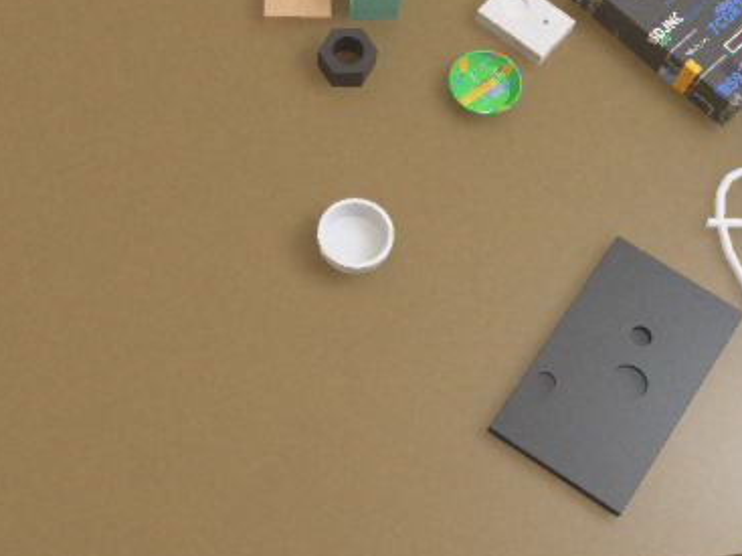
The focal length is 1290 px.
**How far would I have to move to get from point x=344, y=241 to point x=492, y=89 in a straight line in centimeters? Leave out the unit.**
16.9

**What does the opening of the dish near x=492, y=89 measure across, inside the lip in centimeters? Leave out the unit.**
5.1

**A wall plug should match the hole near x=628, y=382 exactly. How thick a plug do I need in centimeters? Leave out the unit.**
2.6

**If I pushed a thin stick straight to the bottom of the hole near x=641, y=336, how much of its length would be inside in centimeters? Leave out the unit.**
0.7

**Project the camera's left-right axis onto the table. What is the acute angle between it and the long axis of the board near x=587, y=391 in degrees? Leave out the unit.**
56

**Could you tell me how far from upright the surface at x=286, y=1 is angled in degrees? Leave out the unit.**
90

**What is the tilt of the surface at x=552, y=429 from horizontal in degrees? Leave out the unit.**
0

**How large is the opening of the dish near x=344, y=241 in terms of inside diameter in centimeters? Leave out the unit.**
4.7

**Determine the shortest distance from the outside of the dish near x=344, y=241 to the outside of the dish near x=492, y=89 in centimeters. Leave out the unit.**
10.9

